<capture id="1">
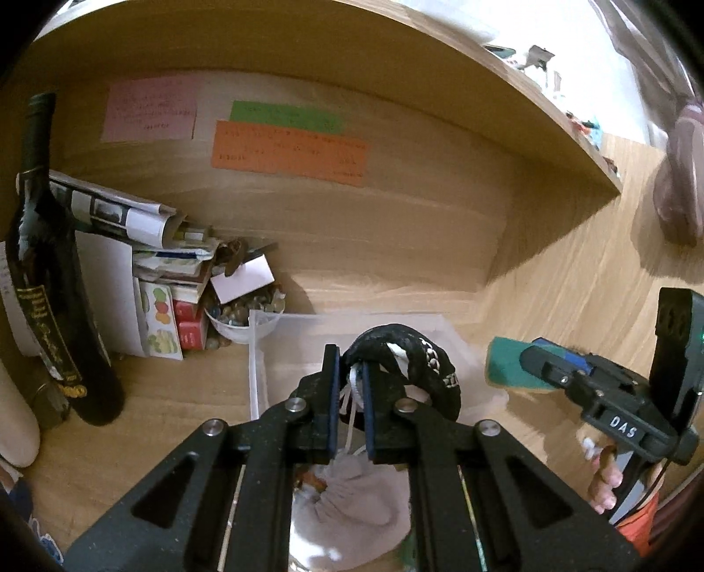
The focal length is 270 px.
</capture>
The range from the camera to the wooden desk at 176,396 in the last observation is 22.9 cm.
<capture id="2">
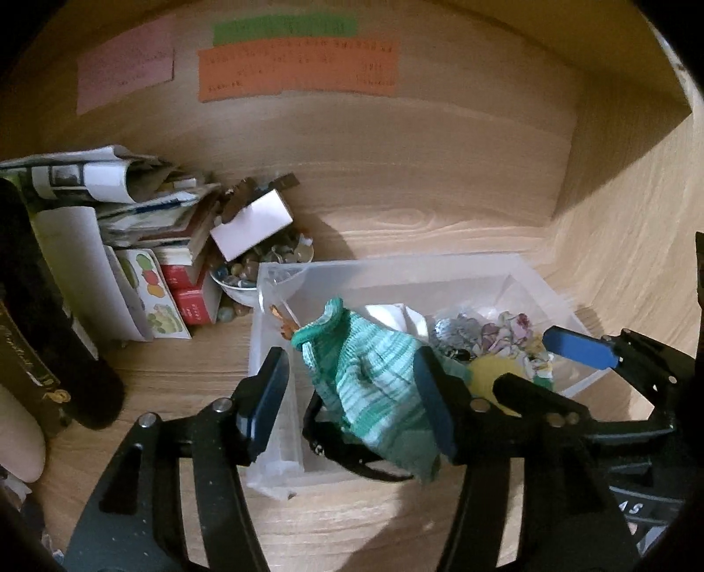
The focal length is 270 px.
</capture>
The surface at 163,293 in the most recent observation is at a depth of 19.3 cm.
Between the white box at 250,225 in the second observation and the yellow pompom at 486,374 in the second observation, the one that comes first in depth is the yellow pompom.
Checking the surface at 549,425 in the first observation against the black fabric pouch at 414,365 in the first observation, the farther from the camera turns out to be the surface at 549,425 in the first observation.
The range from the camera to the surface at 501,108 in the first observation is 18.4 cm.
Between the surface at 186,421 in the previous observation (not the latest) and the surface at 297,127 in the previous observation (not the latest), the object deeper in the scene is the surface at 297,127 in the previous observation (not the latest).
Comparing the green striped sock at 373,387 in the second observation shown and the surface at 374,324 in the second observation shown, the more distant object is the surface at 374,324 in the second observation shown.
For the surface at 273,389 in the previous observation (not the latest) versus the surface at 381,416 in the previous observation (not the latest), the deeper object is the surface at 273,389 in the previous observation (not the latest).
